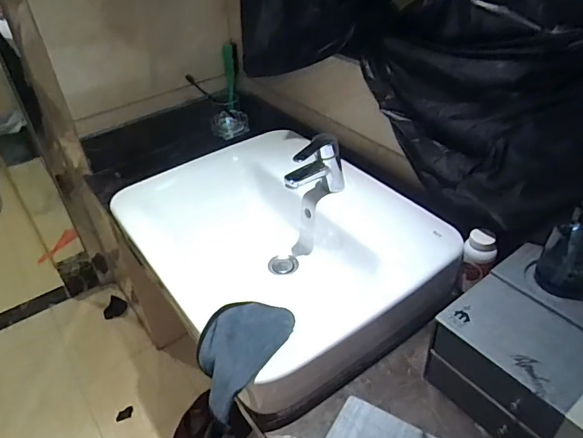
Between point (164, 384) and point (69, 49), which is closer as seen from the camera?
point (69, 49)

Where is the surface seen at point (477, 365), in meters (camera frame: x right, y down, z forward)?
(0.228, 0.180, 0.555)

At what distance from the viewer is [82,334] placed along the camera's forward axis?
169.9 cm

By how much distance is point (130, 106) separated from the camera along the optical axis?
1.152m

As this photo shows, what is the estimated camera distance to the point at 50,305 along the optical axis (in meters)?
1.788

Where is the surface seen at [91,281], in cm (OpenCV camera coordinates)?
(-81.0, 25.3, 185.1)

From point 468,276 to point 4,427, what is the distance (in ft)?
4.852

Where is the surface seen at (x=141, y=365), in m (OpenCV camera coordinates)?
(-0.524, 0.512, 1.589)

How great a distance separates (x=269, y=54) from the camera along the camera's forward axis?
98.3cm

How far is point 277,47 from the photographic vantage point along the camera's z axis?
0.945 metres

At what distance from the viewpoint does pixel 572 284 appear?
0.595 meters

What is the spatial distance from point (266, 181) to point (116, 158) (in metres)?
0.439

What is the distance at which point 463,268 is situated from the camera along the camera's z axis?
75.0cm

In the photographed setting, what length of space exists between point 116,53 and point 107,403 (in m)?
1.087

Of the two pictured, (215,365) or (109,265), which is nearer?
(215,365)

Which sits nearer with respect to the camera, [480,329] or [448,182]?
[480,329]

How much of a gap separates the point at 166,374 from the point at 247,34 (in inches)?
44.24

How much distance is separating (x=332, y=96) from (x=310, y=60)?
0.126 meters

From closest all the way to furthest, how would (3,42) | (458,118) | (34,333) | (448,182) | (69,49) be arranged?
(458,118) < (448,182) < (69,49) < (3,42) < (34,333)

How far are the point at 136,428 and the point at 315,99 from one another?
112.7 centimetres

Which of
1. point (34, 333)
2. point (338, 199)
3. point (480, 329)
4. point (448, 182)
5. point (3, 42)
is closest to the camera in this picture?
point (480, 329)

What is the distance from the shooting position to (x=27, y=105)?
1602 mm

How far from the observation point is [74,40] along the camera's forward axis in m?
1.022
